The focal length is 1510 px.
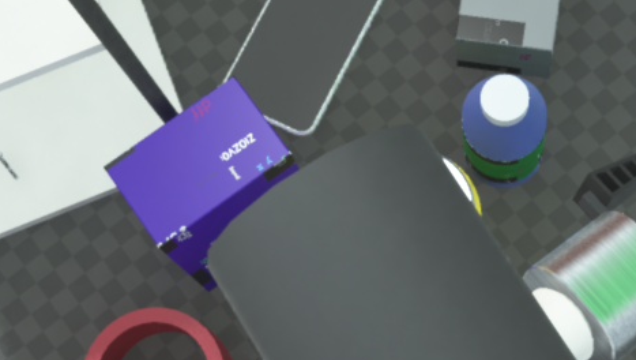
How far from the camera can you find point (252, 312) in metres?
0.550

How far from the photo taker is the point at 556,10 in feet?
3.324

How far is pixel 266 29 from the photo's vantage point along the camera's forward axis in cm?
109.2

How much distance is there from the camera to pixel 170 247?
916 millimetres

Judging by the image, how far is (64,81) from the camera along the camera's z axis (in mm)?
1097

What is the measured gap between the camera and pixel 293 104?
3.530ft

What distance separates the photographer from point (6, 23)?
839mm

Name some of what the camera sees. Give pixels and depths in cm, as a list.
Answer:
- box (202,173): 90.9 cm
- phone (313,23): 108.9 cm
- bottle (504,130): 94.9 cm

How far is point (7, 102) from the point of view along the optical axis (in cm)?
109.7
